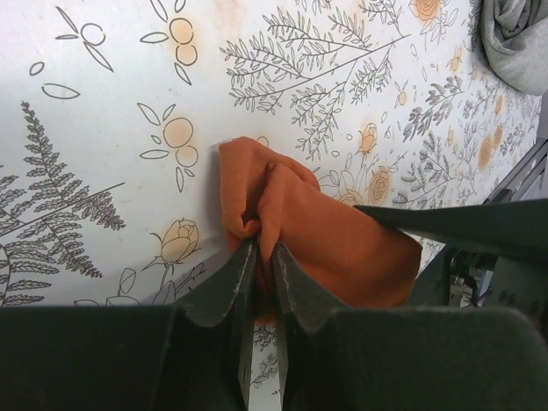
Taking depth into account, pixel column 151, row 258 and pixel column 269, row 364 are ten centimetres apart.
Pixel column 346, row 124 and pixel column 87, row 108 sit about fourteen centimetres from each other.
The distance separating pixel column 296, row 221 and pixel column 439, row 258 is roughly twenty-six centimetres.
Along the camera's viewing axis, pixel column 269, row 364 is twenty centimetres out.
In camera coordinates, pixel column 87, row 108 has a depth of eleven centimetres.
The nearer to the camera, of pixel column 296, row 221 and pixel column 439, row 258, is pixel column 296, row 221.
